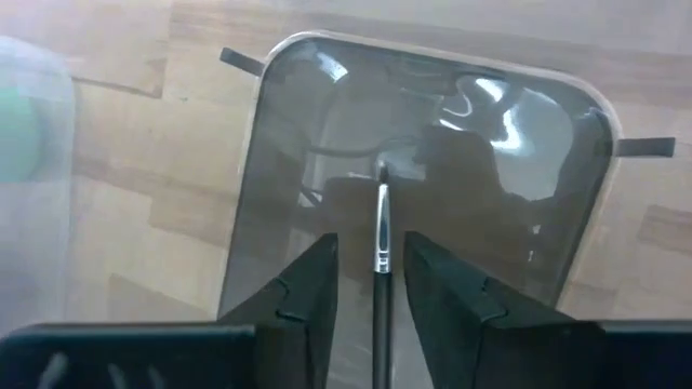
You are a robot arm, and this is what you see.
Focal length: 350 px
Please report the left/right offset of the plain black handle at (383, 277) from the gripper. In millimetres, please. A rough figure will do. Format: JSON Positive means right. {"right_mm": 3}
